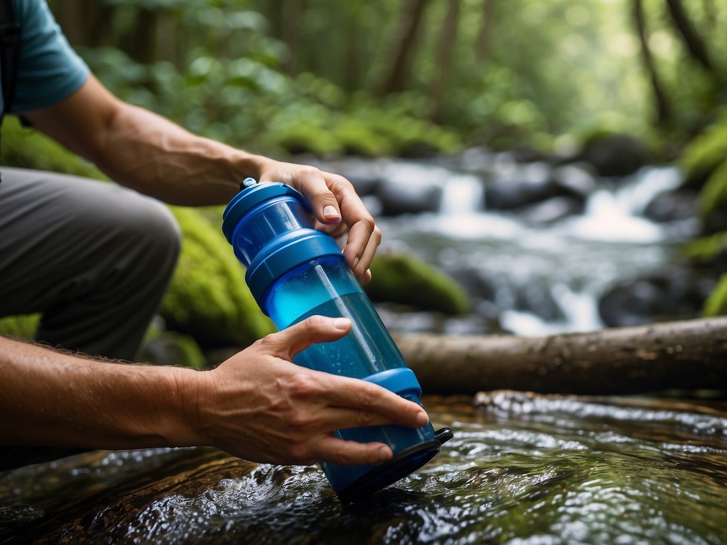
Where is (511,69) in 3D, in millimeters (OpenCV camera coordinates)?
(8493, -11661, 35001)

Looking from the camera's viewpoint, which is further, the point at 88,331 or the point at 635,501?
the point at 88,331

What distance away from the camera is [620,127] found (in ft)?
50.6

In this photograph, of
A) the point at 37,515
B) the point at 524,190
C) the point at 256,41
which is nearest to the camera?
the point at 37,515

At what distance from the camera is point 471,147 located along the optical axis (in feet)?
58.3

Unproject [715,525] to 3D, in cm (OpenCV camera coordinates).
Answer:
(64, 46, 110)

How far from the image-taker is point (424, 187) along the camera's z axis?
1168 cm

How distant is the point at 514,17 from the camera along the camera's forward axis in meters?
33.8

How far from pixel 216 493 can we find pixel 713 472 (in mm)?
1184

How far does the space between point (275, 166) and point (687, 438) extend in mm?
1486

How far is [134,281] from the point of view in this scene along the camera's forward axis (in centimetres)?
242

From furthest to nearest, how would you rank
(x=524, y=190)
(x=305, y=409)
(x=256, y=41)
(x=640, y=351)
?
(x=524, y=190) > (x=256, y=41) > (x=640, y=351) > (x=305, y=409)

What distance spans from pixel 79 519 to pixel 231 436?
54cm

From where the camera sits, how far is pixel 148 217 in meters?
2.41

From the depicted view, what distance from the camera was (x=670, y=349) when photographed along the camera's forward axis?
7.48 feet

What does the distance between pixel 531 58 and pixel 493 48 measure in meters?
3.19

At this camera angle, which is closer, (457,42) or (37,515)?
(37,515)

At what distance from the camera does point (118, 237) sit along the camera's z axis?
2.36m

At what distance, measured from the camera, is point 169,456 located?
2153mm

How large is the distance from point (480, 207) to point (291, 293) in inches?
415

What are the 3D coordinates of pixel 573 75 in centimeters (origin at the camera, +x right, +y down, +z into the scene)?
(1403, -1318, 4067)

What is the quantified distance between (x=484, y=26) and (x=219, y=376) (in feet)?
83.1

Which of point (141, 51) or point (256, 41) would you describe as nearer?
point (141, 51)
